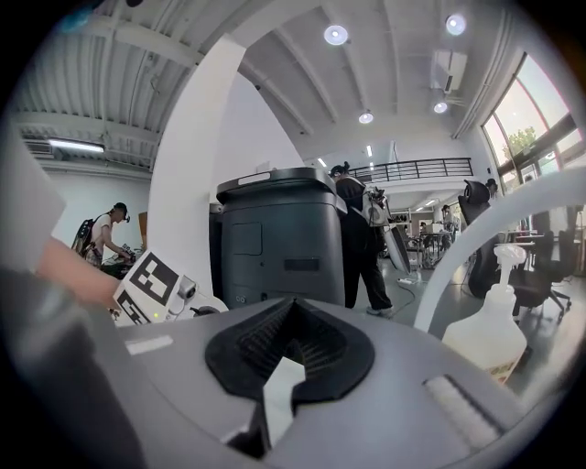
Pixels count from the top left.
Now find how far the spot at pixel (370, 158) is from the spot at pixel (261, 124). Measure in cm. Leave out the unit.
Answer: 504.7
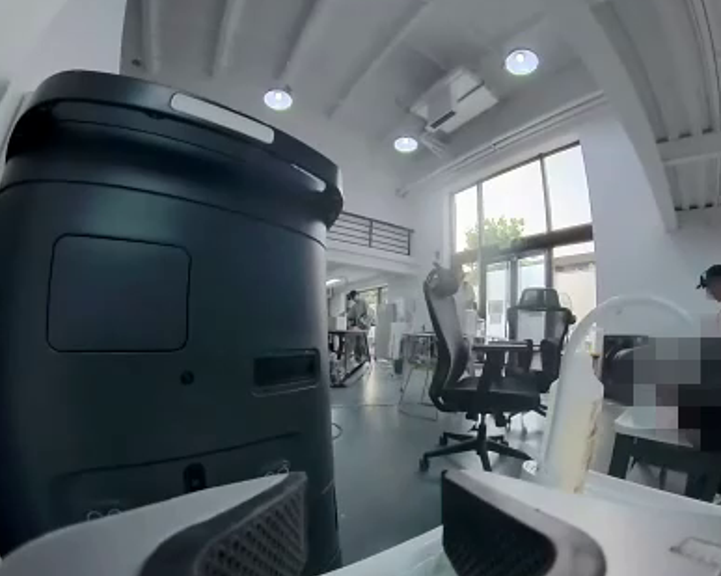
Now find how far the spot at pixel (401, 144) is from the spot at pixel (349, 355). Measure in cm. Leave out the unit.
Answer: 450.9
